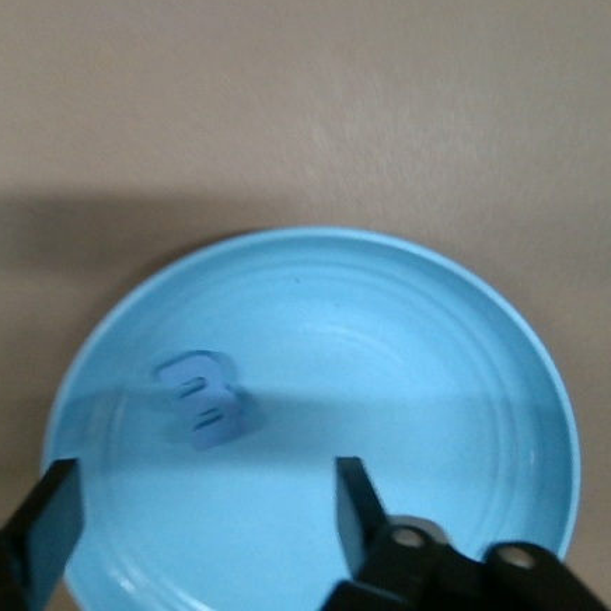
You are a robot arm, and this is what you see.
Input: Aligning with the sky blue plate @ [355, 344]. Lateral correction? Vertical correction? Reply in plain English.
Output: Adjust 5 cm right and 3 cm up.
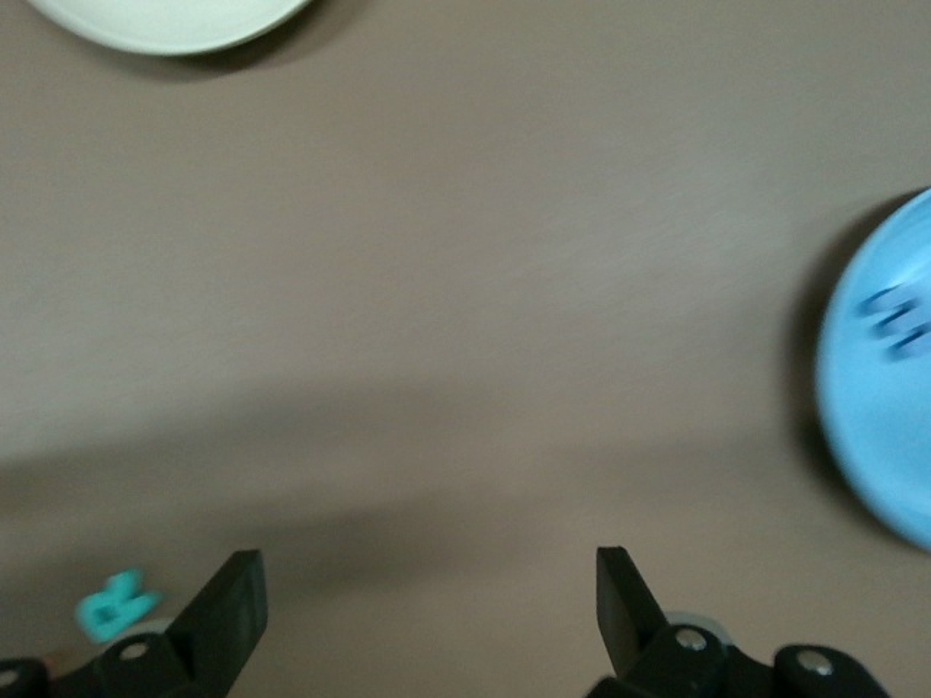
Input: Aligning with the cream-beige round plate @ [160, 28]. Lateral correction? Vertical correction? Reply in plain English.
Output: Adjust 14 cm left and 21 cm up.
